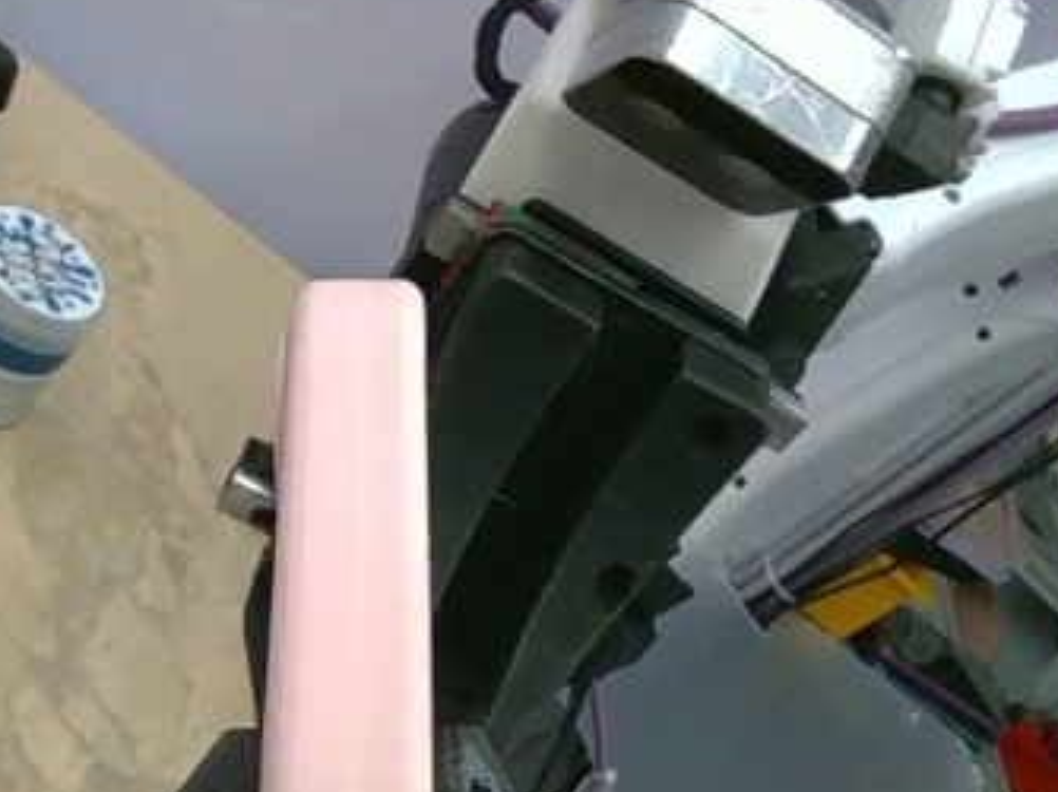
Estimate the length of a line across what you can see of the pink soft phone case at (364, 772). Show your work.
Actual span ~ 1.2 cm
Endpoints: (261, 772), (432, 772)
Span in the image = 432 - 261 = 171 px
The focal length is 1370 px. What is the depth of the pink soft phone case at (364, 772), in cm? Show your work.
Distance from the camera = focal length * actual span / span in the image = 1370 * 1.2 / 171 = 9.6 cm
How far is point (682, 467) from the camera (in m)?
0.242
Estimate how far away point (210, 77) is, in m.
0.787
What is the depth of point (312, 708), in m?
0.096
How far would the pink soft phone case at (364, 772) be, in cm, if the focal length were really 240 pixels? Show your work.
Distance from the camera = focal length * actual span / span in the image = 240 * 1.2 / 171 = 1.7 cm
